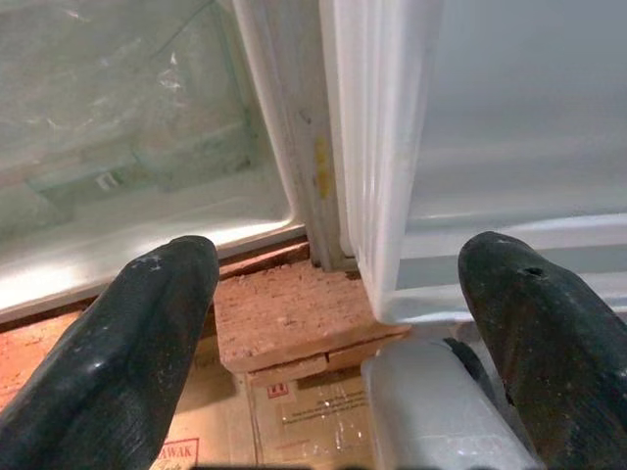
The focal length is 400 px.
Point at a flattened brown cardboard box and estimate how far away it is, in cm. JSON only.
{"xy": [305, 416], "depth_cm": 52.1}
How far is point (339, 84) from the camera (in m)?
0.203
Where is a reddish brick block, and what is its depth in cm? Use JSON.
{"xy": [289, 317], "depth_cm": 39.7}
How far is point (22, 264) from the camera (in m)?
0.417
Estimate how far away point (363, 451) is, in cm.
48.5
